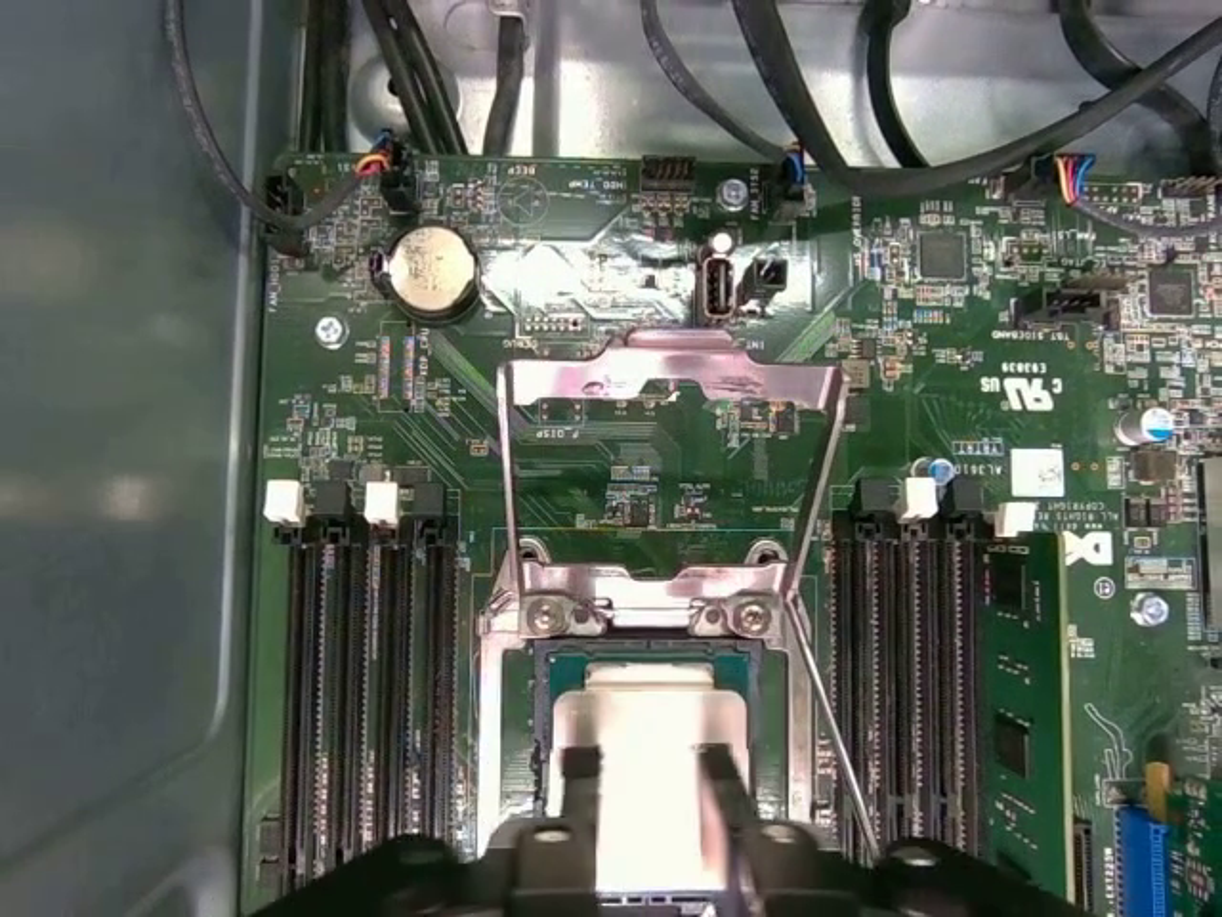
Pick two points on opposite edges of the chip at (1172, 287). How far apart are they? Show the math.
Actual size ≈ 1.2 cm
Edges: (1172, 268), (1172, 316)
Size in the image = 316 − 268 = 48 px
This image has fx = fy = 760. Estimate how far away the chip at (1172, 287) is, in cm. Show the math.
Depth = focal length × actual size ÷ size in the image = 760 × 1.2 ÷ 48 = 19.0 cm
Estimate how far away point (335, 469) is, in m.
0.175
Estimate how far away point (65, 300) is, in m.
0.114
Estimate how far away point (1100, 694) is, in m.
0.178
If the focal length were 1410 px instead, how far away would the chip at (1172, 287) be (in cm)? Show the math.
Depth = focal length × actual size ÷ size in the image = 1410 × 1.2 ÷ 48 = 35.2 cm
